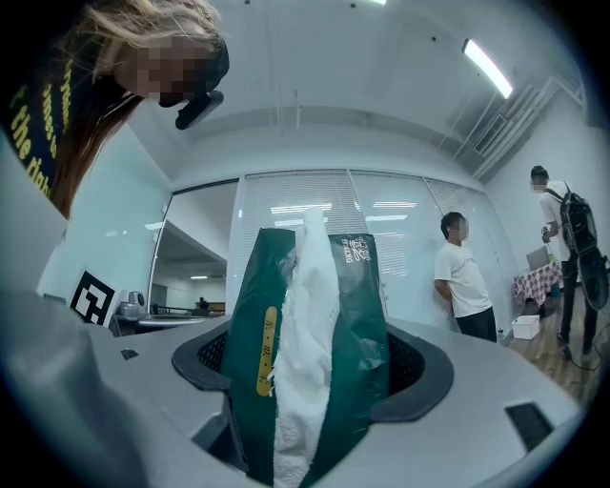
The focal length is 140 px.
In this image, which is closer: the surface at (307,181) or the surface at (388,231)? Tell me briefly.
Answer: The nearer one is the surface at (388,231).
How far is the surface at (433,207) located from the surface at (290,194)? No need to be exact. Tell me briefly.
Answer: Around 1.6 m, point to point.
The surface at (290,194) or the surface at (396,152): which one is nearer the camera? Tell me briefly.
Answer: The surface at (290,194), it seems.
